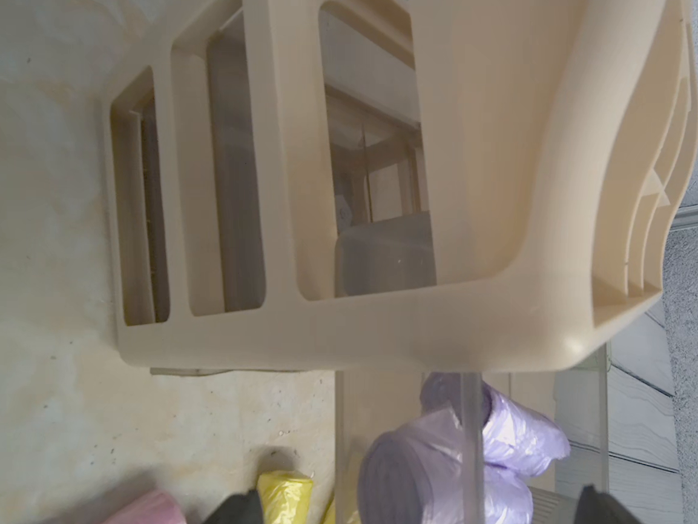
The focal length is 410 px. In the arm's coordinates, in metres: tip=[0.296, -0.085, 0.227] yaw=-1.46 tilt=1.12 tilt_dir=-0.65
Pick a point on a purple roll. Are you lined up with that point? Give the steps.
Purple roll: at (525, 441)
Where the gripper would land if lowered vertically: (79, 437)
Offset right in the picture ≈ 0.125 m
Offset up in the picture ≈ -0.001 m
Picture right, in the arm's axes = (cos(yaw), sin(yaw)) = (cos(-1.46), sin(-1.46)) = (0.111, -0.994)
Picture up, in the arm's axes = (-sin(yaw), cos(yaw)) = (0.994, 0.111)
Move = offset right × picture right + offset up × picture up = 0.125 × (0.111, -0.994) + (-0.001) × (0.994, 0.111) = (0.013, -0.124) m
Target = tip + move = (0.296, -0.085) + (0.013, -0.124) = (0.309, -0.209) m
Length of the move = √(0.013² + (-0.124)²) = 0.125 m
Lined up (within 0.02 m)? 0.125 ≥ 0.02, so no
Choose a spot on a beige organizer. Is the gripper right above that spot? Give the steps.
Beige organizer: at (432, 224)
Where the gripper would land if lowered vertically: (79, 437)
Offset right in the picture ≈ 0.006 m
Offset up in the picture ≈ 0.066 m
Picture right, in the arm's axes = (cos(yaw), sin(yaw)) = (cos(-1.46), sin(-1.46)) = (0.111, -0.994)
Picture up, in the arm's axes = (-sin(yaw), cos(yaw)) = (0.994, 0.111)
Move = offset right × picture right + offset up × picture up = 0.006 × (0.111, -0.994) + 0.066 × (0.994, 0.111) = (0.066, 0.001) m
Target = tip + move = (0.296, -0.085) + (0.066, 0.001) = (0.362, -0.084) m
Length of the move = √(0.066² + 0.001²) = 0.066 m
Lined up (within 0.02 m)? 0.066 ≥ 0.02, so no
